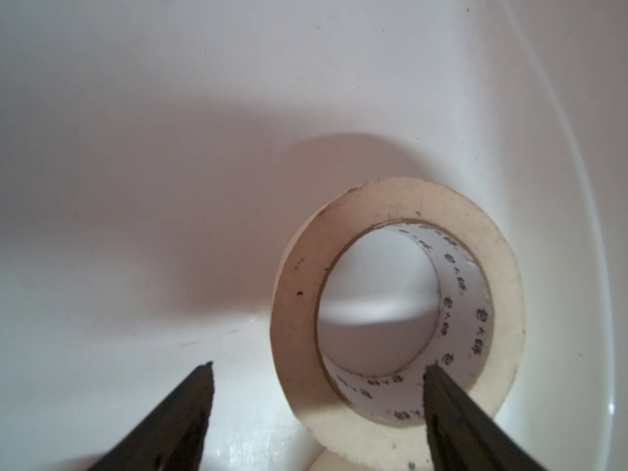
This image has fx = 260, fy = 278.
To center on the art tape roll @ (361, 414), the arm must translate right.
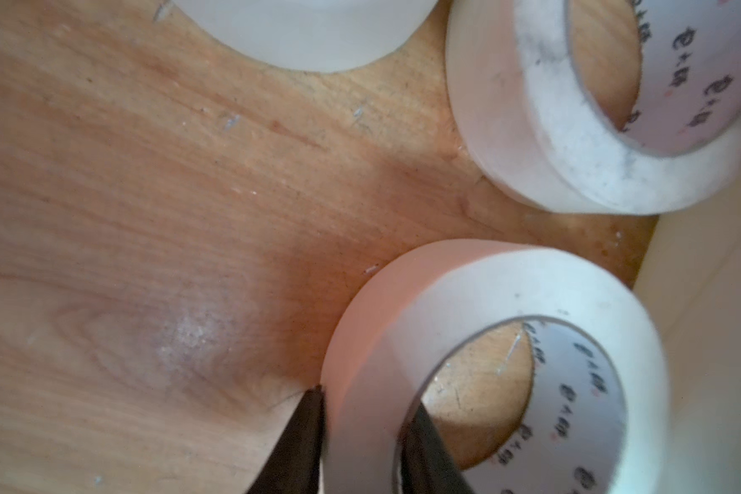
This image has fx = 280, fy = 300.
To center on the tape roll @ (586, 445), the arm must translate right.
